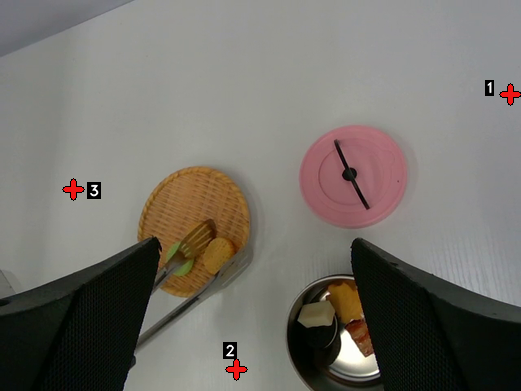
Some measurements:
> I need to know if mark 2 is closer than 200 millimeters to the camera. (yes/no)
No.
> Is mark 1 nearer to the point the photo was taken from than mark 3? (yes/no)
Yes.
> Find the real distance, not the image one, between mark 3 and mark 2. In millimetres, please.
425
